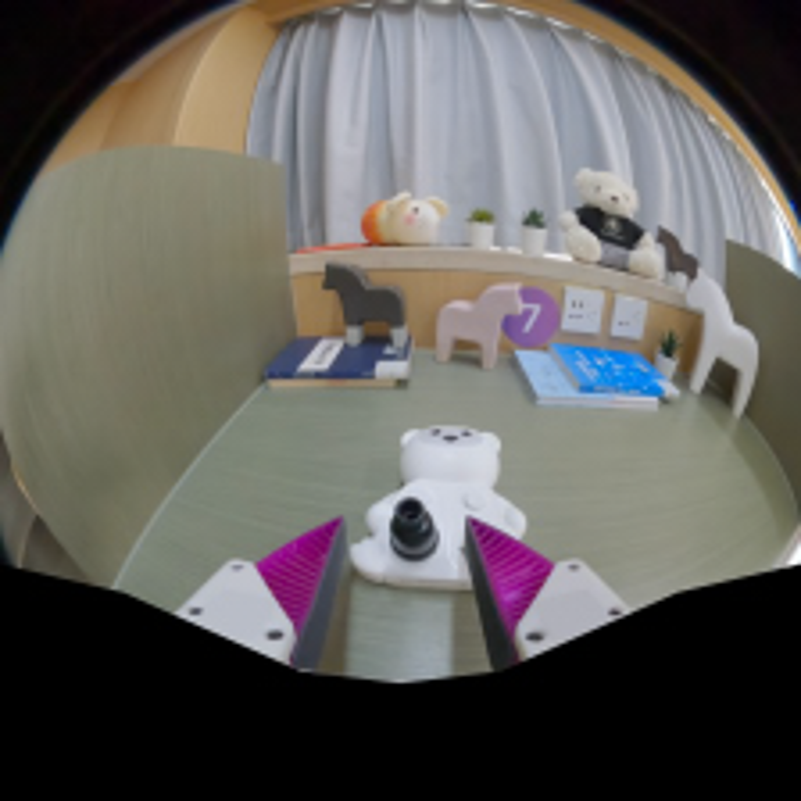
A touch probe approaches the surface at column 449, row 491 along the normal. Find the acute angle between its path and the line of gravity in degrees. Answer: 9
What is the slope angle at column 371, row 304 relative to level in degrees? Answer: 89
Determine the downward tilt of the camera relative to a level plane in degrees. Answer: 31
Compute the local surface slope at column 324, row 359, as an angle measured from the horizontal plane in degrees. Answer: 3
